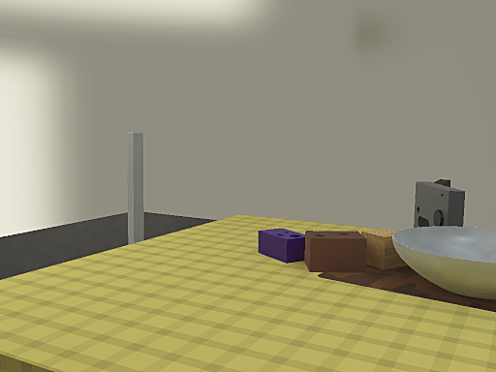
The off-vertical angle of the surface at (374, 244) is 0 degrees.
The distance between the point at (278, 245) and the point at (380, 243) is 16.5cm.
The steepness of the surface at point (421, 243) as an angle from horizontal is 52 degrees.
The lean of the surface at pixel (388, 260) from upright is 0 degrees.
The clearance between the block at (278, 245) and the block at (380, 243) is 8.2cm.
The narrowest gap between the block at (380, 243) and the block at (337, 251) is 0.7cm.
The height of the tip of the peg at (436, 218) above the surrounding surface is 0.6cm.
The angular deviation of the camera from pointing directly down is 84 degrees.
